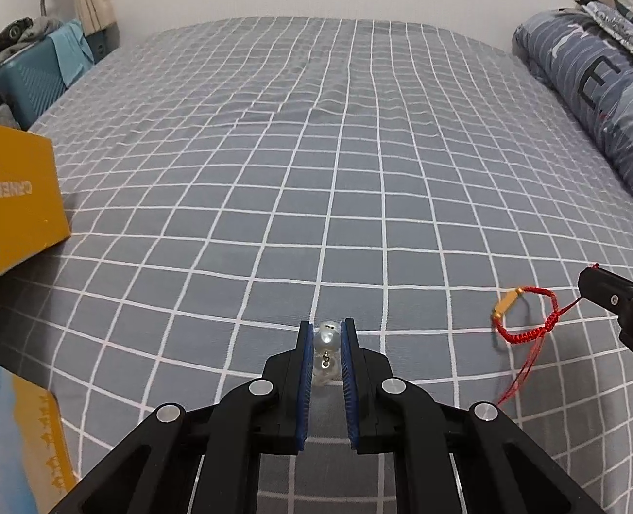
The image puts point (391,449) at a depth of 6.2 cm.
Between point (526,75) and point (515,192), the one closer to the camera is point (515,192).
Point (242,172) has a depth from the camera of 30.9 cm.
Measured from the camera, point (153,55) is 61.9 cm away.
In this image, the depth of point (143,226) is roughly 25.6 cm.
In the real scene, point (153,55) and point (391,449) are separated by 97.7 cm, point to point.
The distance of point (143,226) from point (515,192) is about 42.6 cm.
